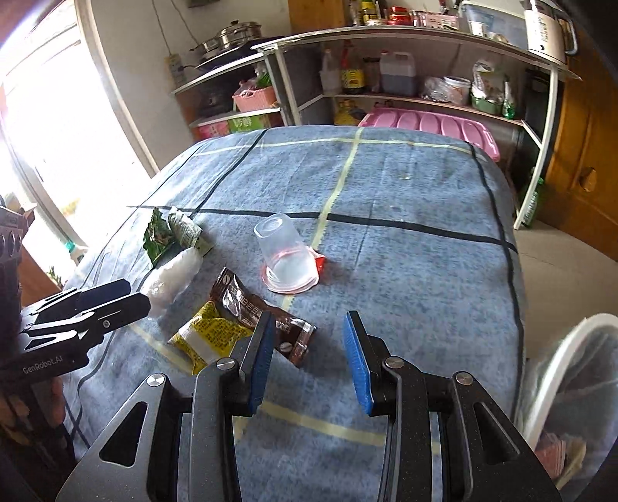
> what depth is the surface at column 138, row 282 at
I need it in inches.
approximately 8.3 inches
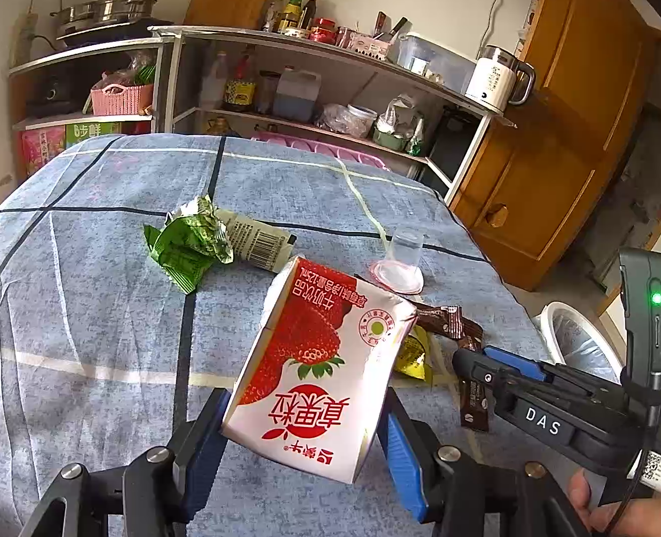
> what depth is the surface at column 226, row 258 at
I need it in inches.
approximately 7.5 inches
